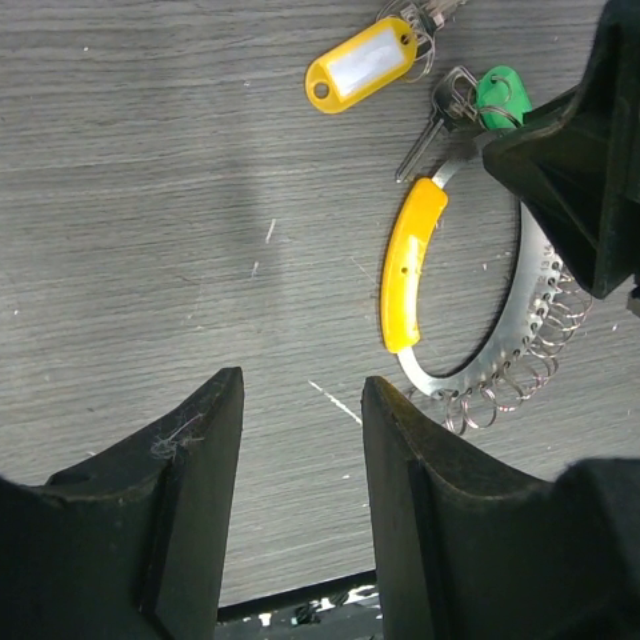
### Suppose the picture is spun 180°: on which side of the green key seen at 502,90 does the yellow key seen at 380,54 land, right or left?
1. left
2. right
2. right

### If we cropped this photo down to only its right half, would the green key seen at 502,90 still be in it?
1. yes
2. no
1. yes

